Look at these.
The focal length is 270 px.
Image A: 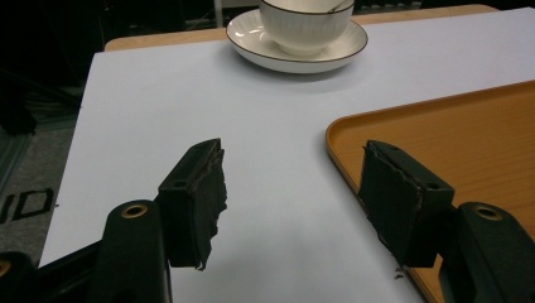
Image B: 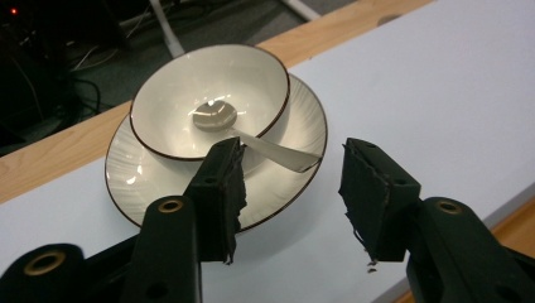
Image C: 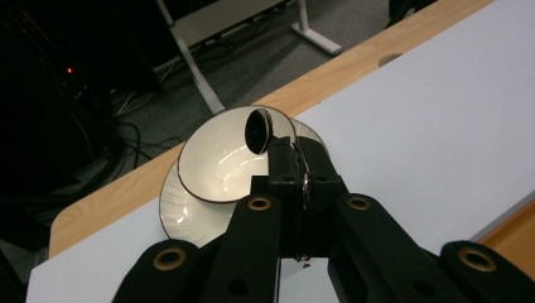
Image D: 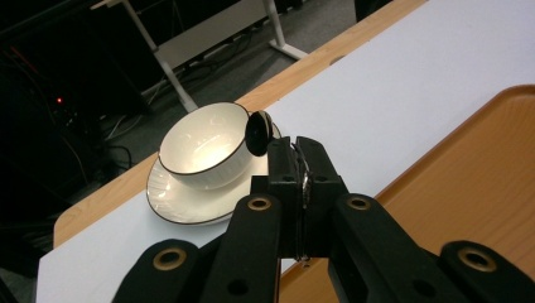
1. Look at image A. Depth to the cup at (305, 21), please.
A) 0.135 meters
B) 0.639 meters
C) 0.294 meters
C) 0.294 meters
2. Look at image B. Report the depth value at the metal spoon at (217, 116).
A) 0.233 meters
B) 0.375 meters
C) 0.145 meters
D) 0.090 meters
A) 0.233 meters
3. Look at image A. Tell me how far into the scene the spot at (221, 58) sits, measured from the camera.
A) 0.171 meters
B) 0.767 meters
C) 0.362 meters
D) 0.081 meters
C) 0.362 meters
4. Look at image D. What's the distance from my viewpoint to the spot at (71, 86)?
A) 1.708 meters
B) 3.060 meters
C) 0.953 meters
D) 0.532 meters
A) 1.708 meters
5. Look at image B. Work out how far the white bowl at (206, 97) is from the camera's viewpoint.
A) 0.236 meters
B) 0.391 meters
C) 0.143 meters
A) 0.236 meters
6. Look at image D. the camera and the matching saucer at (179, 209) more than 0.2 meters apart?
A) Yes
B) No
A) Yes
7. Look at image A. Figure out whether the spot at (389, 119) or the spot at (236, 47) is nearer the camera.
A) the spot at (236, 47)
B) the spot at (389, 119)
B) the spot at (389, 119)
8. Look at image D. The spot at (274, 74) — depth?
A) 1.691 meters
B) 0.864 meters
A) 1.691 meters
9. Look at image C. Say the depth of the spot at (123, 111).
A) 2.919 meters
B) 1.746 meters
B) 1.746 meters
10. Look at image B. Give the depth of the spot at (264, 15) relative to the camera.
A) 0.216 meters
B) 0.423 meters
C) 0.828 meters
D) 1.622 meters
D) 1.622 meters
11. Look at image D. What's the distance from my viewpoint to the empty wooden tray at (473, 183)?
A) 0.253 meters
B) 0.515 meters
A) 0.253 meters
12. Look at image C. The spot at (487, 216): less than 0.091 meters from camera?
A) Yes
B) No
B) No
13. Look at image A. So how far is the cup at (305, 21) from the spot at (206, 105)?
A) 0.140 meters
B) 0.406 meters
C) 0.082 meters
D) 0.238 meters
A) 0.140 meters
